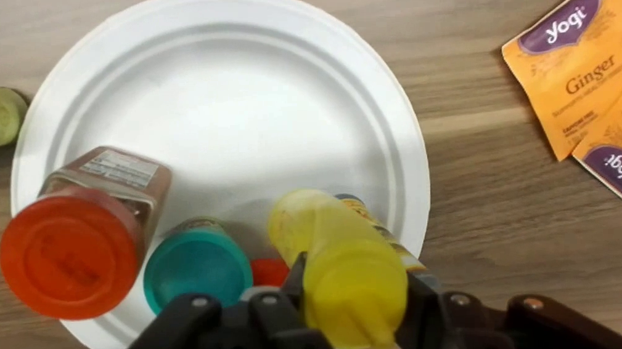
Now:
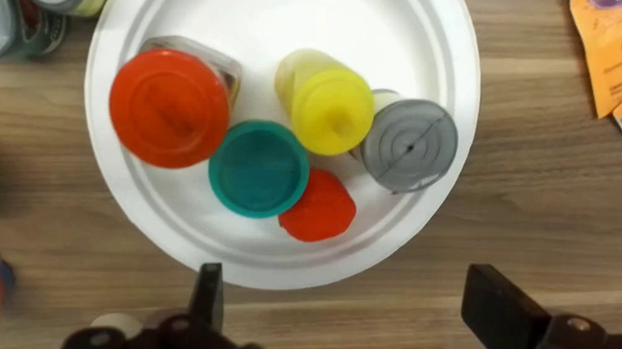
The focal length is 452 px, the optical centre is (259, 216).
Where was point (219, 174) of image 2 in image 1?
[156, 293]
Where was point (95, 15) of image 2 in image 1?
[11, 142]
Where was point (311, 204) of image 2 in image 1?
hidden
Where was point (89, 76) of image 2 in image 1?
[14, 203]
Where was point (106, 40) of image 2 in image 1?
[26, 166]
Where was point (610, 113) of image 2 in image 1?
[569, 154]
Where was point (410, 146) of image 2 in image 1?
hidden
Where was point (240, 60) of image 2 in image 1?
[169, 163]
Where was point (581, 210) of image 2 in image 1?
[562, 256]
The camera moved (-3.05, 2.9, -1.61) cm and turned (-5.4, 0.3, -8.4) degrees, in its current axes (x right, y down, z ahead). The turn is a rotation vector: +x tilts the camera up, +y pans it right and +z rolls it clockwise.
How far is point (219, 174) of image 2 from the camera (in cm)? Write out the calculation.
Same point in image 1: (156, 293)
Lens distortion: small
Corrected for the turn = (156, 293) rotated by (5.4, -0.3, 8.4) degrees = (148, 234)
Parallax in x = 148 − 219 = -71 px
Pixels from centre = 148 − 259 = -111 px
Depth = (focal length × move right − pixels from centre × move ahead) ÷ parallax = (452 × (-3.05) − (-111) × (-1.61)) ÷ (-71) = (-1378.6 − 178.71) ÷ (-71) = -1557.31 ÷ (-71) = 21.9 cm
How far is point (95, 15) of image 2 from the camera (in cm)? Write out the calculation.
Same point in image 1: (11, 142)
Lens distortion: small
Corrected for the turn = (11, 142) rotated by (5.4, -0.3, 8.4) degrees = (19, 60)
Parallax in x = 19 − 95 = -76 px
Pixels from centre = 19 − 259 = -240 px
Depth = (focal length × move right − pixels from centre × move ahead) ÷ parallax = (452 × (-3.05) − (-240) × (-1.61)) ÷ (-76) = (-1378.6 − 386.4) ÷ (-76) = -1765 ÷ (-76) = 23.2 cm
